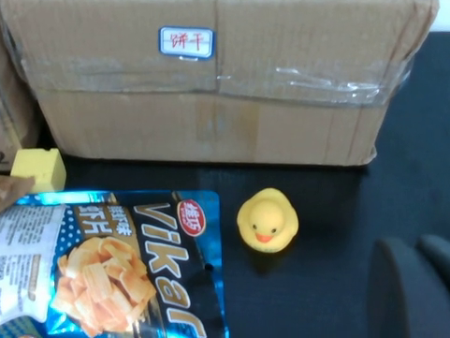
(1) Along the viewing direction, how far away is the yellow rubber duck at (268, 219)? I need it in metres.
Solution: around 0.426 m
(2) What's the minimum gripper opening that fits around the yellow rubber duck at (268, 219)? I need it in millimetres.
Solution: around 47 mm
